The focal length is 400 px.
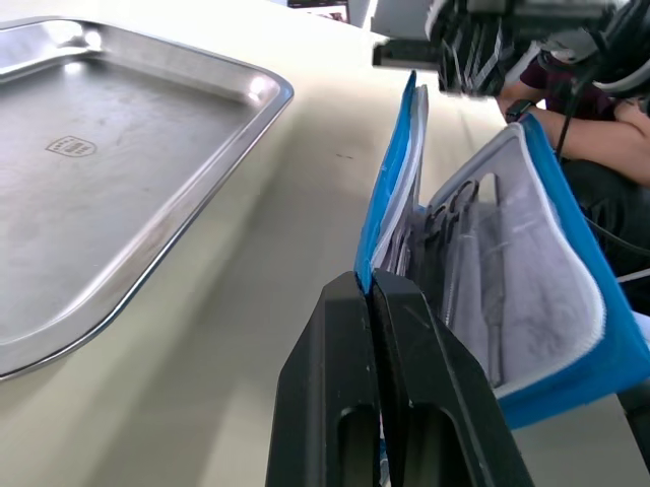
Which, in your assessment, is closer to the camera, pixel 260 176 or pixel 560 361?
pixel 560 361

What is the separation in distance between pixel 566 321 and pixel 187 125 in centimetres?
25.4

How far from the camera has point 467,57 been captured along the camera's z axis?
0.20 meters

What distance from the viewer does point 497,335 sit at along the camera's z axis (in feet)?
0.42

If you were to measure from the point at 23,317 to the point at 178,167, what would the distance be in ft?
0.39

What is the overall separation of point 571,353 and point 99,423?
0.13 meters

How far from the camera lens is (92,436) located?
4.55 inches

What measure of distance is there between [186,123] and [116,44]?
0.13 metres

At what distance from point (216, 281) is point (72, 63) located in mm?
267

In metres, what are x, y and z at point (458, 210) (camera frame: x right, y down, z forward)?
(0.064, -0.016, 0.192)

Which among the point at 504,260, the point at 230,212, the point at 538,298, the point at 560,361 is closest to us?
the point at 560,361

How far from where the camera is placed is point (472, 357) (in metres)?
0.07

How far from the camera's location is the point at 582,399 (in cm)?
9.8

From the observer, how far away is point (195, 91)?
319 mm

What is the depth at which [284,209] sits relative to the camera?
0.22m

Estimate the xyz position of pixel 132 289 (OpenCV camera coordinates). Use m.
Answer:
(-0.069, 0.016, 0.141)

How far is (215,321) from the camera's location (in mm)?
156

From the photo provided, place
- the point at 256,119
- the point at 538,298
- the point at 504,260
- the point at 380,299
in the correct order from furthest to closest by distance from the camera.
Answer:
the point at 256,119 → the point at 504,260 → the point at 538,298 → the point at 380,299

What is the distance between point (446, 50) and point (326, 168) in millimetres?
101

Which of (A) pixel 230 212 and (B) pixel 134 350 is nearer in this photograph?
(B) pixel 134 350

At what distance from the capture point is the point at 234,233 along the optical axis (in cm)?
19.8

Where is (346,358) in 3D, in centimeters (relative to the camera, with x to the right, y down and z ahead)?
(0.3, 1.8, 6.2)

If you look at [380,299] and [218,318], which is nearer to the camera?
[380,299]
